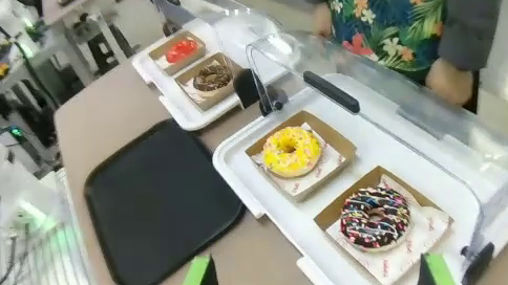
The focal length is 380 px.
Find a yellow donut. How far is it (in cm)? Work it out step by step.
Position in the image: (292, 151)
Edges: (263, 152), (320, 152)
Apparent span = 320 - 263 = 57 px
True span ≈ 9.2 cm
Depth = focal length · true span / apparent span = 380 · 9.2 / 57 = 61.3 cm
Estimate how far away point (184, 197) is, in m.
0.629
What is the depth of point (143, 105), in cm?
85.6
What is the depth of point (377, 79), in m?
0.463
